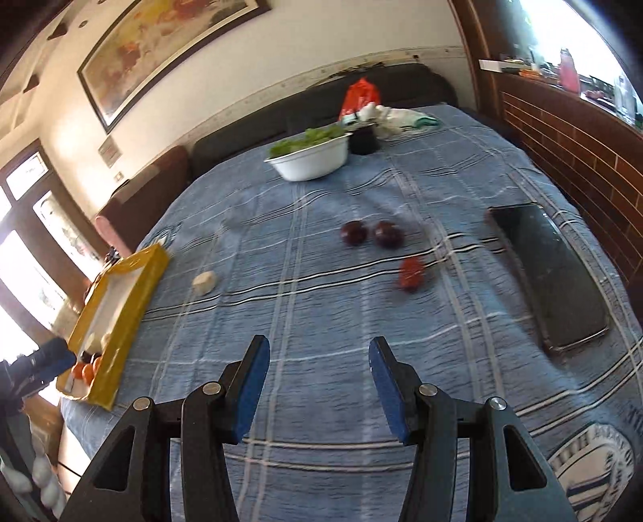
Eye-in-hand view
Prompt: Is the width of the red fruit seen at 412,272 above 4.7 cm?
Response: no

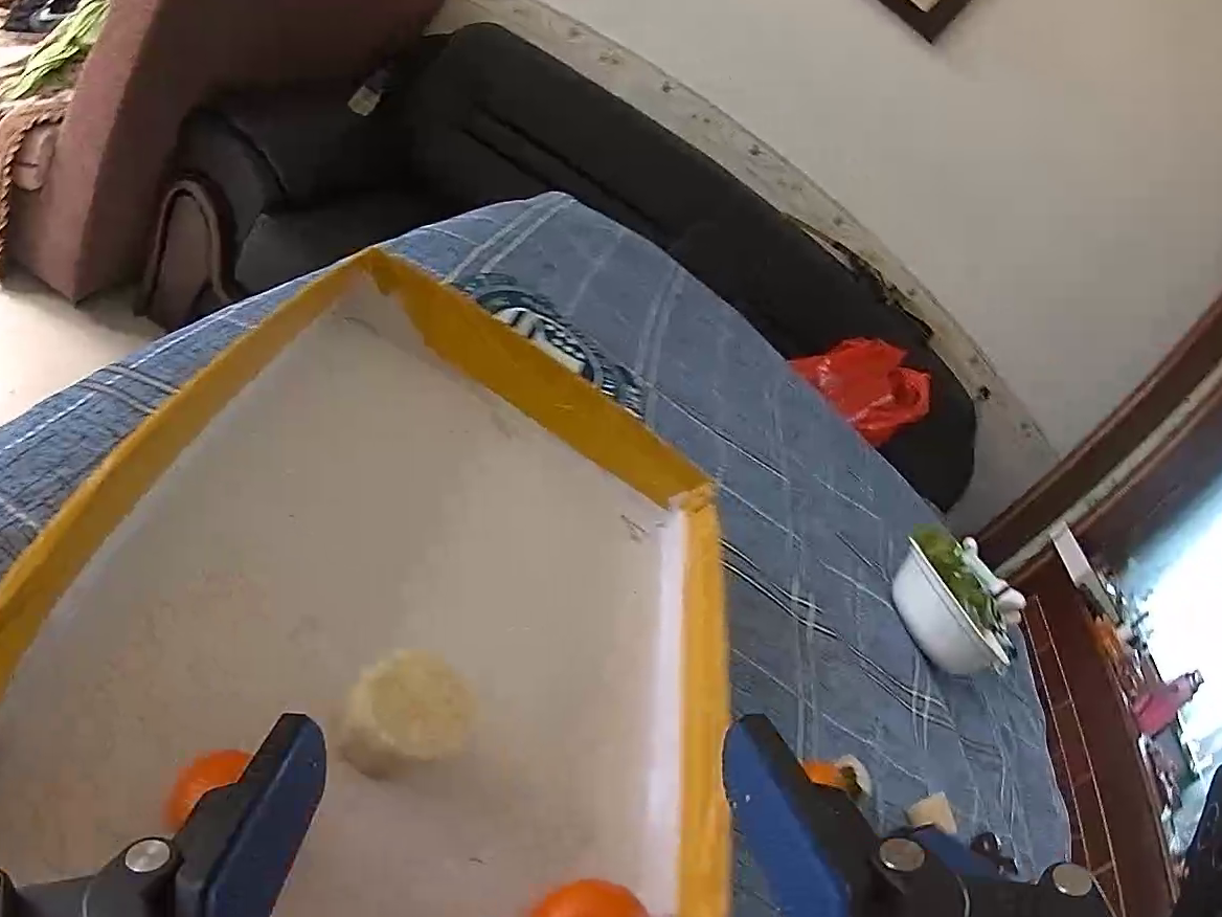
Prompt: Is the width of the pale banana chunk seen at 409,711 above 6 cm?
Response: no

